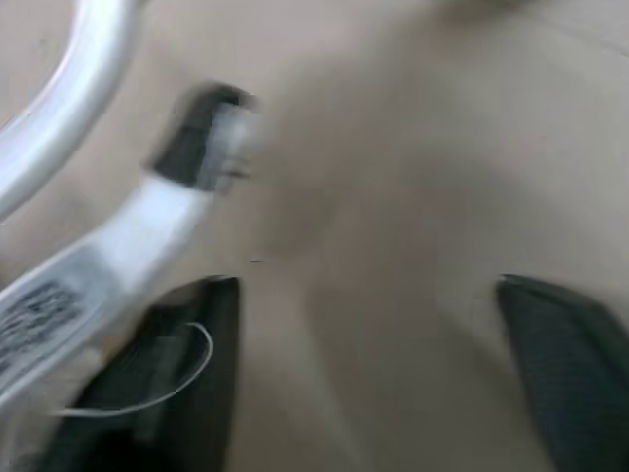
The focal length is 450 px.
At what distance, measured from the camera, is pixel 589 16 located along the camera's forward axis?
11.3 cm

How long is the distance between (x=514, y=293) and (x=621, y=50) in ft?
0.227

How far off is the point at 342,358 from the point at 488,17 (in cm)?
10.0

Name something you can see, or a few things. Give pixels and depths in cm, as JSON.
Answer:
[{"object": "strap", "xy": [70, 284], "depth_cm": 7.0}]

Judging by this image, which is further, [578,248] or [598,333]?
[578,248]

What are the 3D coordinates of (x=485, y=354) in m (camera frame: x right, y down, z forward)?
(0.035, 0.024, 0.091)

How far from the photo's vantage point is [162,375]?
60mm

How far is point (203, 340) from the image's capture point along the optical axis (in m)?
0.067

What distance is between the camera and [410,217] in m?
0.108

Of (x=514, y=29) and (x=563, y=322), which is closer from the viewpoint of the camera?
(x=563, y=322)

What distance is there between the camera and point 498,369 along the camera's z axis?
0.088m

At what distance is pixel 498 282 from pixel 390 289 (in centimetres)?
2.3

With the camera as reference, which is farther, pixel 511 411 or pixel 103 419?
pixel 511 411

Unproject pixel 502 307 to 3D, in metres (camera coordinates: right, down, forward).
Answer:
(0.039, 0.015, 0.092)

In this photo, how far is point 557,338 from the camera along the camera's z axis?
75 millimetres

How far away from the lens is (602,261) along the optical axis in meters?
0.091

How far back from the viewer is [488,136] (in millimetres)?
111
